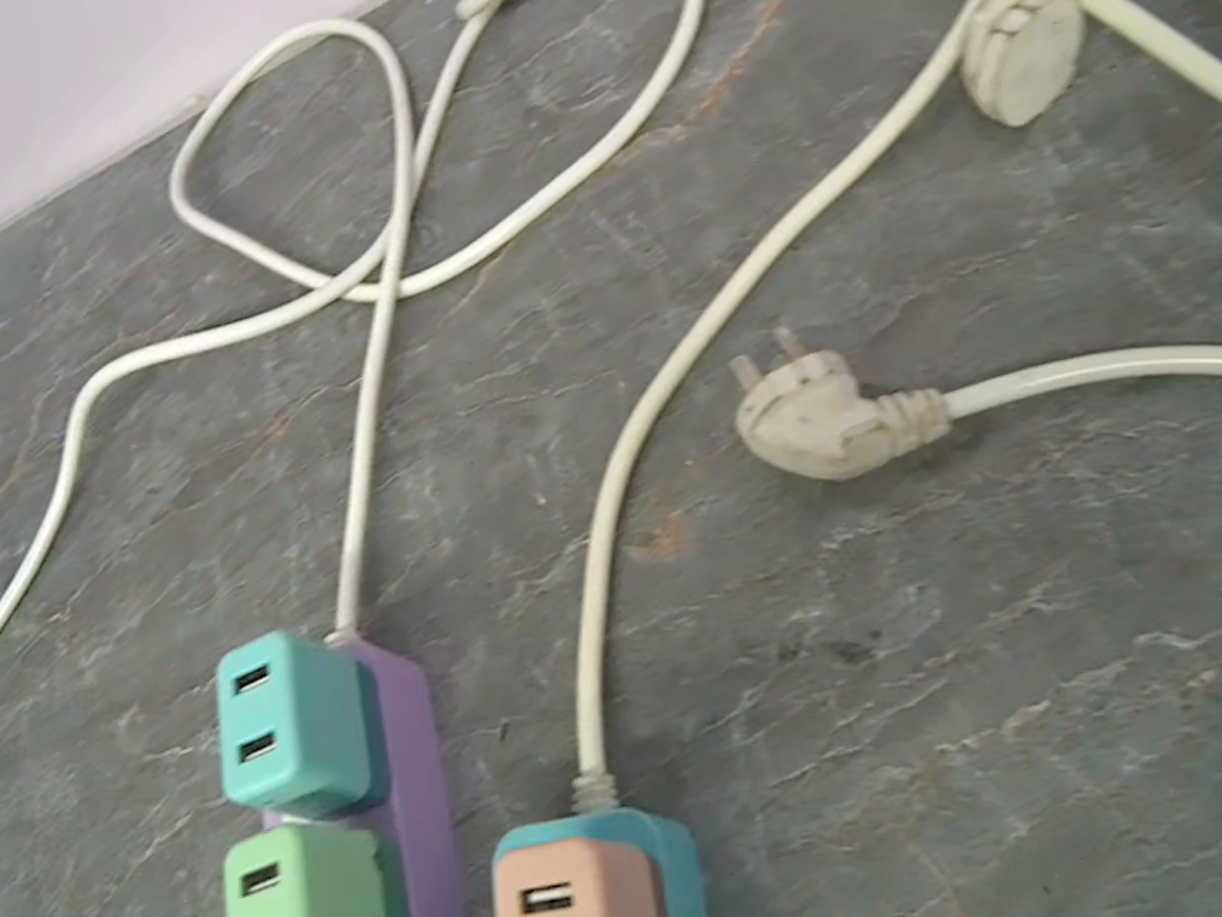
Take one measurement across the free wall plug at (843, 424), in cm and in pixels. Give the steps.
Real span ≈ 5.1 cm
Opposite edges: (739, 384), (914, 451)
Span in pixels = √((914 − 739)² + (451 − 384)²) = 187 px
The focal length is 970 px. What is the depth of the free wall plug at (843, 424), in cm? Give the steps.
Depth = focal length × real span ÷ span in pixels = 970 × 5.1 ÷ 187 = 26.5 cm
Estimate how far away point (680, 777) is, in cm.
27.9
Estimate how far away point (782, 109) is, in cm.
34.8
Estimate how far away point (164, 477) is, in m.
0.430
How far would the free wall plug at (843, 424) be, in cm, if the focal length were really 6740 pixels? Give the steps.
Depth = focal length × real span ÷ span in pixels = 6740 × 5.1 ÷ 187 = 183.8 cm
